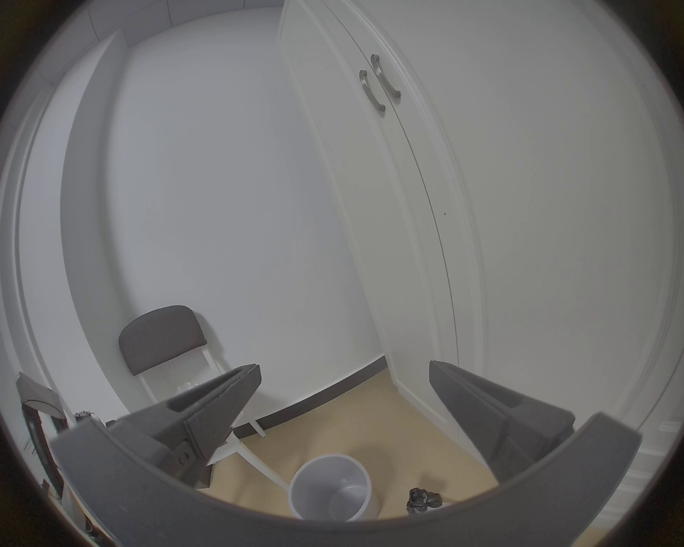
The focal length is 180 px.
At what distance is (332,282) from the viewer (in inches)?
34.08

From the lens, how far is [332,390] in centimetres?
90.2

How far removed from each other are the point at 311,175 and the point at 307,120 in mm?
265

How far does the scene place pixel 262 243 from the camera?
2.433 ft

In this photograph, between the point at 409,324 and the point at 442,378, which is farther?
the point at 409,324

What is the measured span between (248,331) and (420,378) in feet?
2.348

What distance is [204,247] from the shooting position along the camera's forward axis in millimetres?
656

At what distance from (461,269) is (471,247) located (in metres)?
0.045

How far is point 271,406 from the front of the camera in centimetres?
79.3

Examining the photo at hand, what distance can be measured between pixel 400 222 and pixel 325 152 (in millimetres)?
375

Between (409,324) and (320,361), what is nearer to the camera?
(409,324)

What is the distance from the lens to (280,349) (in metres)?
0.799

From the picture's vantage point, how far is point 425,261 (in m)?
0.345

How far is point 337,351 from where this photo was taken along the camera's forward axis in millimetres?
899

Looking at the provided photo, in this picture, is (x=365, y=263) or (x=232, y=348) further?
(x=232, y=348)

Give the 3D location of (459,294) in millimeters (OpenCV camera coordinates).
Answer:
(211, 34, 293)

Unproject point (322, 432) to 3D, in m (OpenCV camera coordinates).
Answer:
(-0.092, 0.748, 0.710)

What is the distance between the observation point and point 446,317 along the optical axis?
13.48 inches

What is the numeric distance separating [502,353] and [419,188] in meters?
0.319

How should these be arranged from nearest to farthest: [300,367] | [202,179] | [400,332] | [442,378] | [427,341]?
[442,378] < [427,341] < [400,332] < [202,179] < [300,367]

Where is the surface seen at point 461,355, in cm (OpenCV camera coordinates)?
(25.6, 17.0, 32.9)

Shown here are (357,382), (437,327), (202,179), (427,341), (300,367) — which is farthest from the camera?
(357,382)

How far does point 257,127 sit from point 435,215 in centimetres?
90.1
